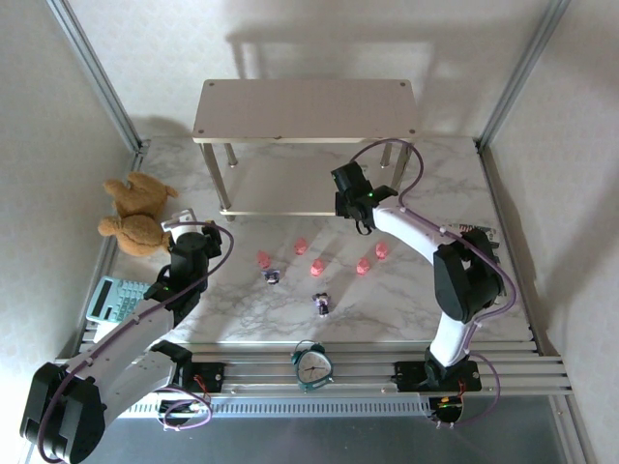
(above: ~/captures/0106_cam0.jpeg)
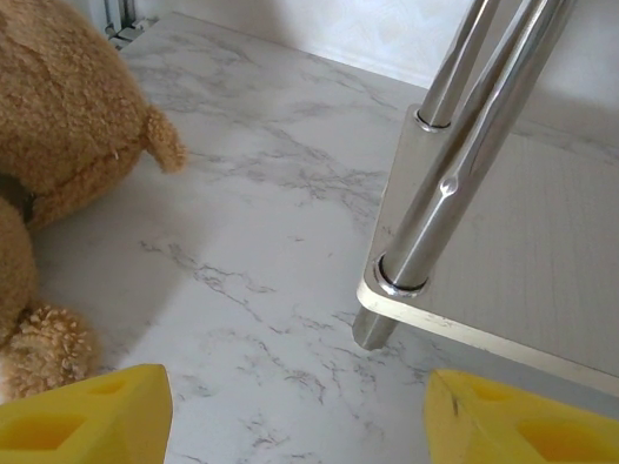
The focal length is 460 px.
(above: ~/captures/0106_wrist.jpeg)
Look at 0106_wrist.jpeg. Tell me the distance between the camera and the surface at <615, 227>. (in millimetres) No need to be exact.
313

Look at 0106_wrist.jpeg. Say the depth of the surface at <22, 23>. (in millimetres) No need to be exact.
256

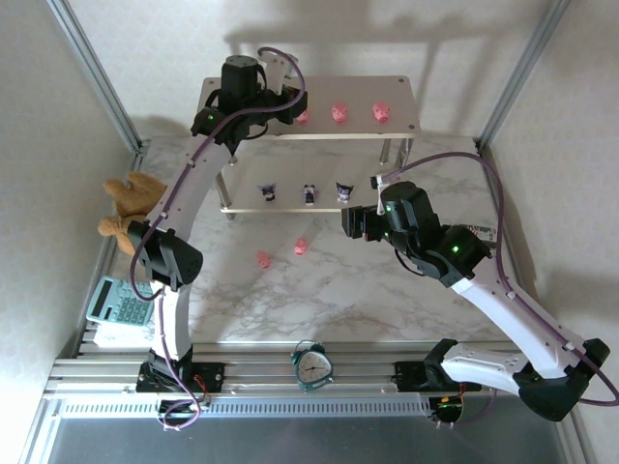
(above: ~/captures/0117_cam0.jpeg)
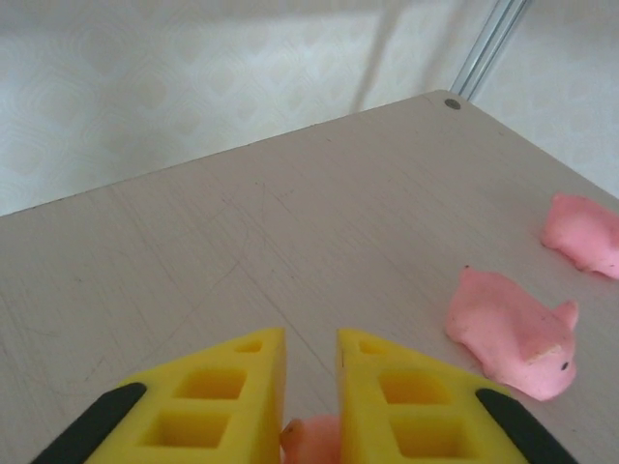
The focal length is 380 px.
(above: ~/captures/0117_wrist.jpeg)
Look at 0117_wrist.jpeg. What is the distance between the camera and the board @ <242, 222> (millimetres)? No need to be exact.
159

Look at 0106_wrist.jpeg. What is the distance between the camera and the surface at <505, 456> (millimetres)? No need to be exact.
60

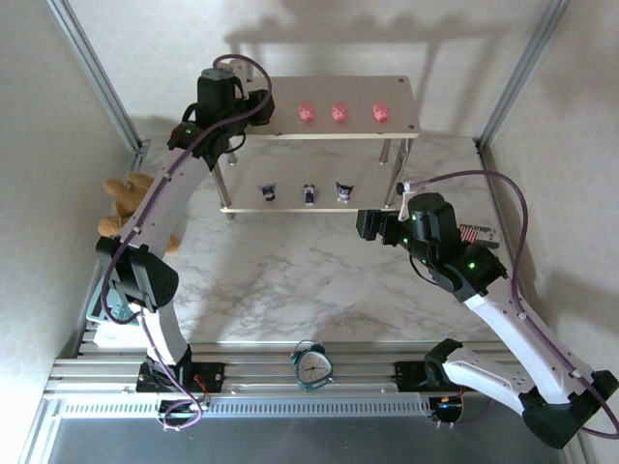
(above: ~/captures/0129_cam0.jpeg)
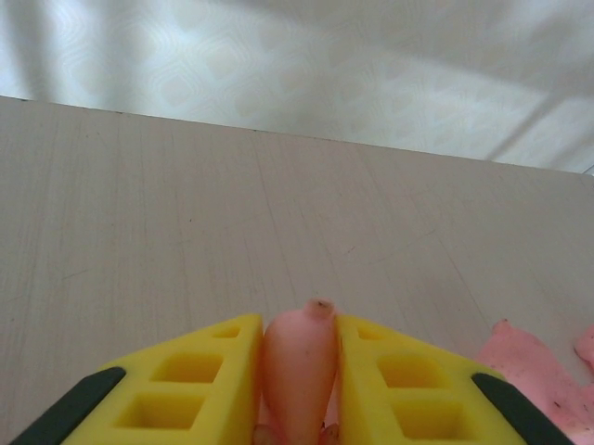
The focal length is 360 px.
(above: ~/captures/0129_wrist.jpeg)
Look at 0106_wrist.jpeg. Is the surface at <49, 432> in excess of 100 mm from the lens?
no

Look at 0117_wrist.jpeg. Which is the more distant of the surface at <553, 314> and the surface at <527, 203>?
surface at <527, 203>

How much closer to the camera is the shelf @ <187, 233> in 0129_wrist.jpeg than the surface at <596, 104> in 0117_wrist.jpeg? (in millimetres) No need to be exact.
405

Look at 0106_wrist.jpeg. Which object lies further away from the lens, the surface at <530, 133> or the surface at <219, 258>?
surface at <530, 133>

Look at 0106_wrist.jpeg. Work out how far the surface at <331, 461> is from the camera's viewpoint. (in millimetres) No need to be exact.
240

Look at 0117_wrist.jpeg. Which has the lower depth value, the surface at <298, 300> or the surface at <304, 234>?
surface at <298, 300>

